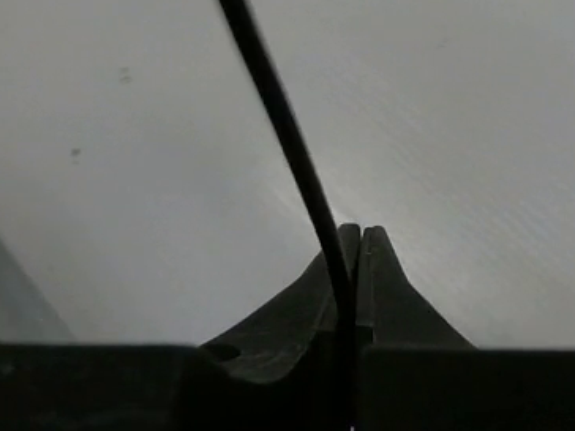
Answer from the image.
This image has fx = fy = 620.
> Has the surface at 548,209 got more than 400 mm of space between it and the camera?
Nope
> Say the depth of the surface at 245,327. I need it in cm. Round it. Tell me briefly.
The distance between the lens and the surface at 245,327 is 9 cm.
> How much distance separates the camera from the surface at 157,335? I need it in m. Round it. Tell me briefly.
The z-distance from the camera to the surface at 157,335 is 0.24 m.
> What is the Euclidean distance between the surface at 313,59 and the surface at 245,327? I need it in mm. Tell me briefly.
The 3D distance between the surface at 313,59 and the surface at 245,327 comes to 192 mm.
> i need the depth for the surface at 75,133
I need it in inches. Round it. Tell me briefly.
From where the picture was taken, the surface at 75,133 is about 11 in away.
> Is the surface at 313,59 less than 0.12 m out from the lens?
Nope
